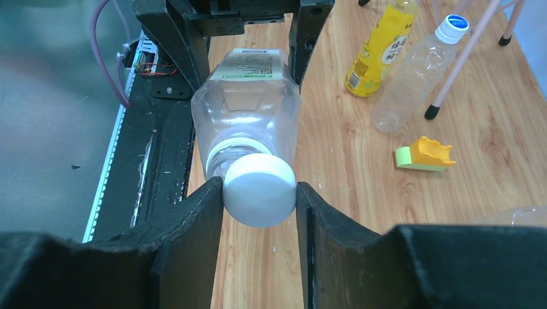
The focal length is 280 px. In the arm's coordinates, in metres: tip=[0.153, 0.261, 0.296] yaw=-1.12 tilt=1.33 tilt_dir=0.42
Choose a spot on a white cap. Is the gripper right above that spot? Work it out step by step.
White cap: pixel (259, 188)
Where the gripper would land: (259, 186)
Error right in the picture ≈ -0.001 m
Error up in the picture ≈ -0.004 m
Picture right, in the arm's axes = (cos(yaw), sin(yaw)) = (cos(-1.12), sin(-1.12)) = (0.436, -0.900)
Picture up, in the arm's axes = (-sin(yaw), cos(yaw)) = (0.900, 0.436)
Move = error right × picture right + error up × picture up = -0.001 × (0.436, -0.900) + (-0.004) × (0.900, 0.436) = (-0.004, -0.001) m
Target = tip + move = (0.153, 0.261) + (-0.004, -0.001) = (0.149, 0.260) m
Length of the move = √((-0.004)² + (-0.001)²) = 0.004 m
Lined up (within 0.02 m)? 0.004 < 0.02, so yes
